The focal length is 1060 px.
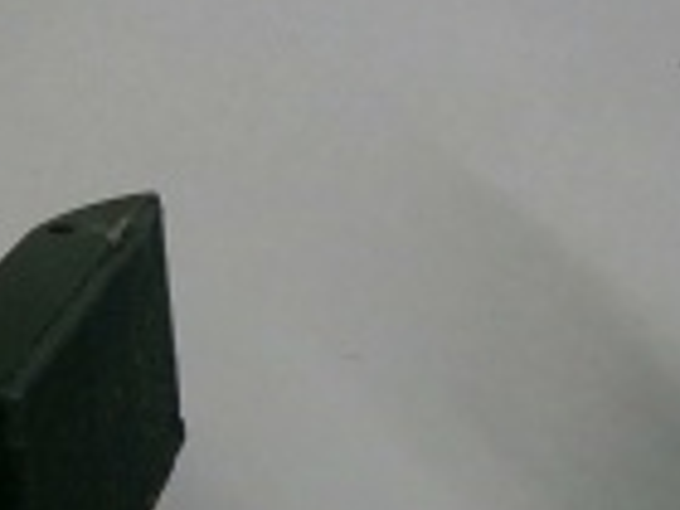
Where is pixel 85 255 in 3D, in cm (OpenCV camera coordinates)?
(-2.1, 0.0, 9.1)

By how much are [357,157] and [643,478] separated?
2.67 inches

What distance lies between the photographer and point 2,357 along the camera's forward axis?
75 millimetres

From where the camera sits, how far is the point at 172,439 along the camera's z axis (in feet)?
0.343

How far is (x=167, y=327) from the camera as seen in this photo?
104 millimetres

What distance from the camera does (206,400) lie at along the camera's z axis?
0.519ft

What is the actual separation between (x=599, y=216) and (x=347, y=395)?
0.148 feet

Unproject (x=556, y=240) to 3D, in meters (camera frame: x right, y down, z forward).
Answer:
(0.032, -0.002, 0.153)

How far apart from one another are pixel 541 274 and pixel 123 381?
77 millimetres

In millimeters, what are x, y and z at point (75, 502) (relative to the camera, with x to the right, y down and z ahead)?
(-19, 18, 80)

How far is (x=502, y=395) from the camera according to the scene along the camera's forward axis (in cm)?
14.5

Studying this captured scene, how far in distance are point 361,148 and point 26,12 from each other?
77mm

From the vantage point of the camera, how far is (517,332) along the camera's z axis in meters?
0.149

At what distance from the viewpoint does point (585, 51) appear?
16.6 centimetres

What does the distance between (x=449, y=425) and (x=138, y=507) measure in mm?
61

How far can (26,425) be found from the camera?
0.071m

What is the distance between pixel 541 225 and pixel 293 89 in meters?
0.050

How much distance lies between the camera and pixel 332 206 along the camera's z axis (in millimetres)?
167
